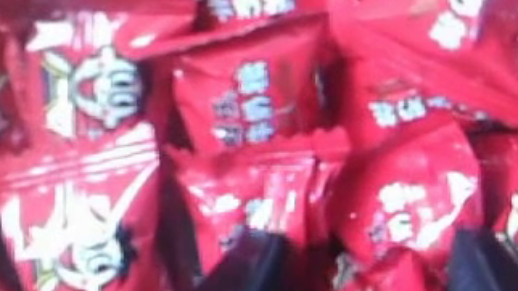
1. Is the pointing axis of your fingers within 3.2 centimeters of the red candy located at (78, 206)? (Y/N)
N
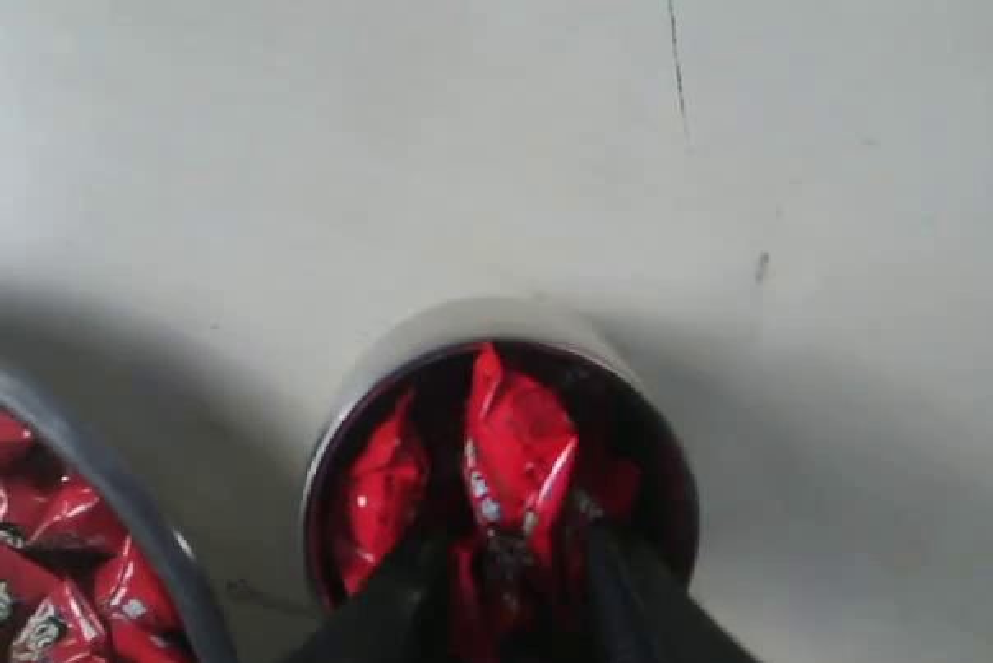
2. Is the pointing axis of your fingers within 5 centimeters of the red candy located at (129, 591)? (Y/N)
N
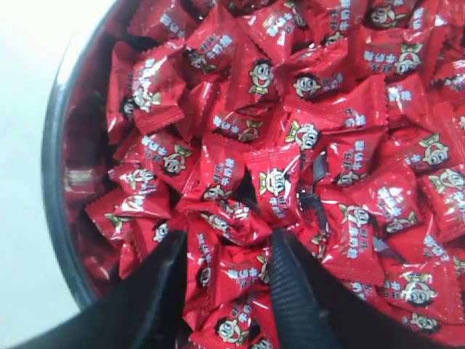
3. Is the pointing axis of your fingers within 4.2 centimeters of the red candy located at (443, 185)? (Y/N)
N
